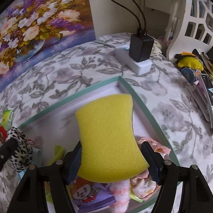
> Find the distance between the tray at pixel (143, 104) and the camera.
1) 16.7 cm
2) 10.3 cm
1
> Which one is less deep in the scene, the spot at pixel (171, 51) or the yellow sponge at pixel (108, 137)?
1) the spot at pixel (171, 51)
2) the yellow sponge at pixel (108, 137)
2
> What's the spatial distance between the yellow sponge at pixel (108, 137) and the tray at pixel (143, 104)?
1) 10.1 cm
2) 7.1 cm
1
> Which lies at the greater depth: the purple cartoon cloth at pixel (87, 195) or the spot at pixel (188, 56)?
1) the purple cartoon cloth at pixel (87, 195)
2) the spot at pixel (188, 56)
2
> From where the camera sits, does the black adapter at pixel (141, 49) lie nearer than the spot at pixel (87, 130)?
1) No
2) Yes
1
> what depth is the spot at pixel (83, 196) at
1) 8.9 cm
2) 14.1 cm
1
